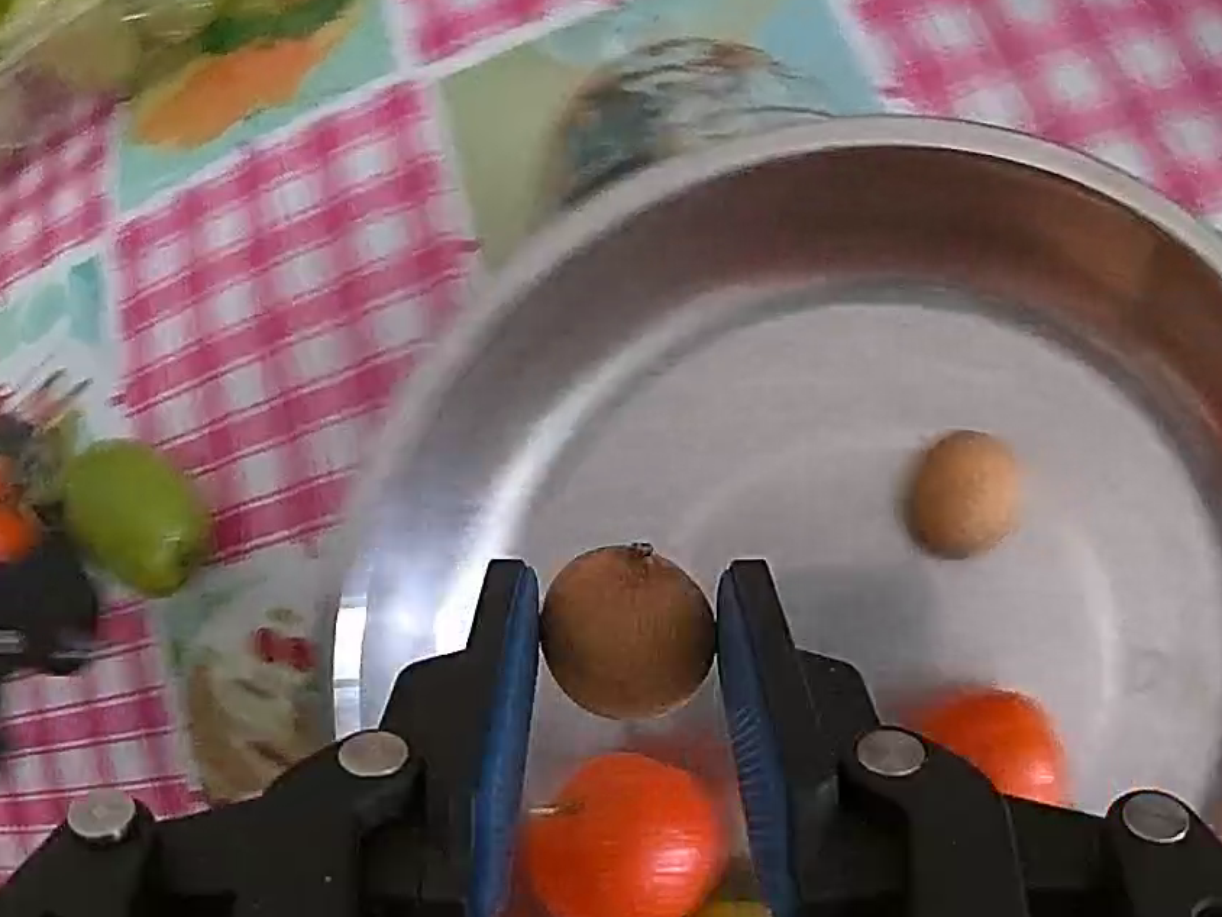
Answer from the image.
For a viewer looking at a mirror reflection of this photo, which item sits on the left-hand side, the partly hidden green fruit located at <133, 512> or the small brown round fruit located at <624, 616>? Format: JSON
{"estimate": "the small brown round fruit"}

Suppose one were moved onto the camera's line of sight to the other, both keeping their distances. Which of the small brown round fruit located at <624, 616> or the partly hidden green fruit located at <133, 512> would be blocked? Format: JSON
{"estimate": "the partly hidden green fruit"}

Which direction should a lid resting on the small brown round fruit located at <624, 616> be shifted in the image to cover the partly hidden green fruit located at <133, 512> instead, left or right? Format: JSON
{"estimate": "left"}

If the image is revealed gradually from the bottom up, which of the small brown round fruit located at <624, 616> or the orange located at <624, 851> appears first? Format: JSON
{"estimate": "the orange"}

